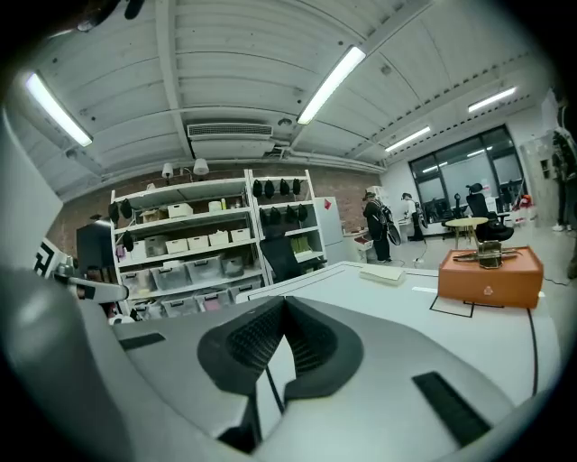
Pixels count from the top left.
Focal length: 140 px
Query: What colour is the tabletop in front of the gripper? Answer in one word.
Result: White
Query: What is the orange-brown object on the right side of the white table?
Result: It is a box with a metallic item resting on top of it.
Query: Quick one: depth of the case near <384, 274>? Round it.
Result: 0.4 metres
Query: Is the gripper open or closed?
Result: The gripper looks closed, with its two dark fingertips meeting.
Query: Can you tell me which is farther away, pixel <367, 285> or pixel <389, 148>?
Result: pixel <389, 148>
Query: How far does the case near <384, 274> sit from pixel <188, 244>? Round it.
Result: 1.9 metres
